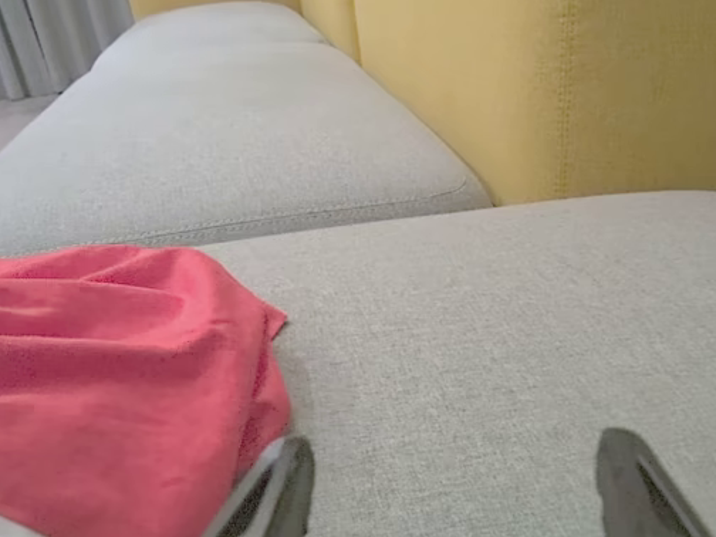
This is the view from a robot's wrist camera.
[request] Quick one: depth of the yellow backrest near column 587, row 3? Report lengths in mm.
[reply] 609 millimeters or so.
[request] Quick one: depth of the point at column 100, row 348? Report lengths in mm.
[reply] 232 millimeters or so.
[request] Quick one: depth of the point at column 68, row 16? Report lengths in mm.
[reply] 3602 millimeters or so.
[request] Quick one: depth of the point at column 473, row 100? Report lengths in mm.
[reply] 822 millimeters or so.
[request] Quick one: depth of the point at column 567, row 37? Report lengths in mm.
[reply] 625 millimeters or so.
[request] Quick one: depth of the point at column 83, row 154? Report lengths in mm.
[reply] 824 millimeters or so.
